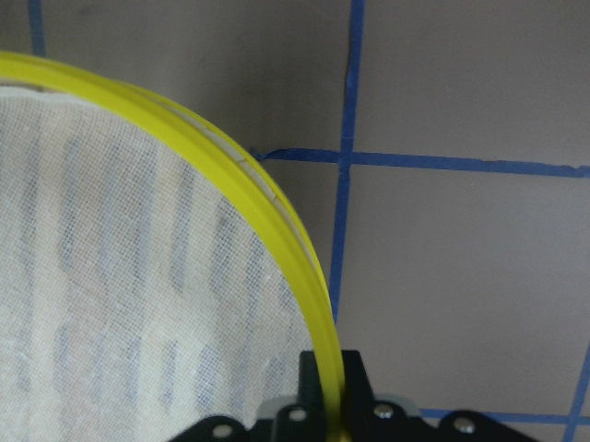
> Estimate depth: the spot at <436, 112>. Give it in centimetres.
32.8 cm
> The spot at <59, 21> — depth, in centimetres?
31.6 cm
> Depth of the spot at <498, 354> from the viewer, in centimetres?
38.7 cm
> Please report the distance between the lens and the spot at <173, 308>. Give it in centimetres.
17.0 cm
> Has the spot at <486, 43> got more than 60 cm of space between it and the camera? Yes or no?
no
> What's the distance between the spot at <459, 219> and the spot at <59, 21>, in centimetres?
34.6 cm
